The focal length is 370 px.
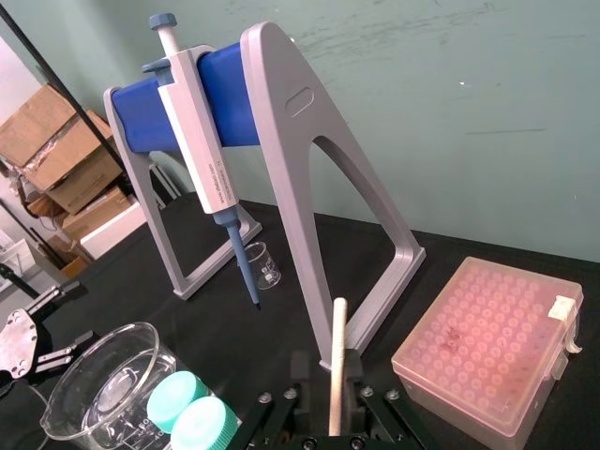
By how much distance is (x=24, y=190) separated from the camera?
1.871m

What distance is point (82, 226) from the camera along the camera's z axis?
1644 mm

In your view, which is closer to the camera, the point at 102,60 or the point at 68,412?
the point at 68,412

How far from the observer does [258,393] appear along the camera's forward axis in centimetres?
34.9

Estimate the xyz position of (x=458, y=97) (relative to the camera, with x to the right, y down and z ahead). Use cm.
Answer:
(24.9, -21.6, 59.0)

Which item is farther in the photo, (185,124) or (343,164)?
(343,164)

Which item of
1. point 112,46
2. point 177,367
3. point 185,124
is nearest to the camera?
point 185,124

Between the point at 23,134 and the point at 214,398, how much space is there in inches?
70.22

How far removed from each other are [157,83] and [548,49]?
0.480 meters

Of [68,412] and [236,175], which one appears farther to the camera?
[236,175]

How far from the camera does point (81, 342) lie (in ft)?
1.216

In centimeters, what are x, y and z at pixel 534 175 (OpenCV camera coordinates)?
(37.5, -9.0, 59.5)

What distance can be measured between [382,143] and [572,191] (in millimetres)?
342

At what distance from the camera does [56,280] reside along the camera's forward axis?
1.194 metres

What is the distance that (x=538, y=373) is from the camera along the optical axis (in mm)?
218

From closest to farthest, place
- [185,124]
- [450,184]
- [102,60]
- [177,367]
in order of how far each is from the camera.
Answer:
1. [185,124]
2. [177,367]
3. [450,184]
4. [102,60]

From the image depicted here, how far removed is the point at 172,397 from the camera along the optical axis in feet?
0.732

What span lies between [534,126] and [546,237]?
0.225 m

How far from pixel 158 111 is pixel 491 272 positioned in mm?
328

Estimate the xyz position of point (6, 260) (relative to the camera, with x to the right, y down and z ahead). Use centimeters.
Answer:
(-106.4, 10.4, 130.7)

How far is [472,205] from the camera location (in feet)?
2.355

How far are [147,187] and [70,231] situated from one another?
56.61 inches

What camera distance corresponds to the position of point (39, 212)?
6.312 feet
